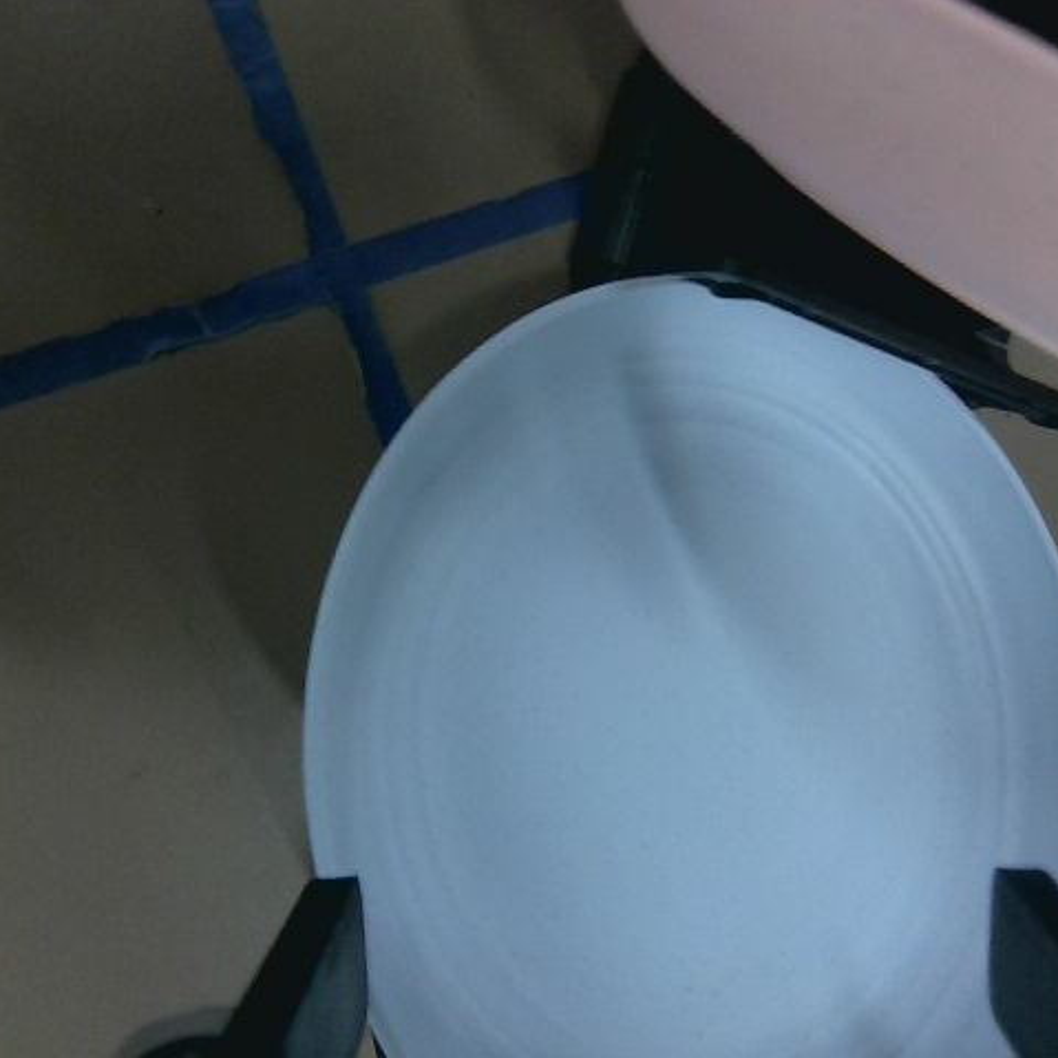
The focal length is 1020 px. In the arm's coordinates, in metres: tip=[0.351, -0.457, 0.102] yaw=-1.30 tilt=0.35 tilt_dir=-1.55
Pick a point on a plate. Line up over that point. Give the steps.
Plate: pixel (703, 676)
Going straight down, the gripper lands at: (527, 721)
Offset right in the picture ≈ 0.047 m
Offset up in the picture ≈ 0.004 m
Picture right, in the arm's axes = (cos(yaw), sin(yaw)) = (cos(-1.30), sin(-1.30)) = (0.267, -0.964)
Picture up, in the arm's axes = (-sin(yaw), cos(yaw)) = (0.964, 0.267)
Move = offset right · picture right + offset up · picture up = 0.047 · (0.267, -0.964) + 0.004 · (0.964, 0.267) = (0.016, -0.044) m
New position = tip + move = (0.351, -0.457) + (0.016, -0.044) = (0.367, -0.501) m
Length of the move = √(0.016² + (-0.044)²) = 0.047 m
Lined up already (within 0.02 m)? 0.047 ≥ 0.02, so no
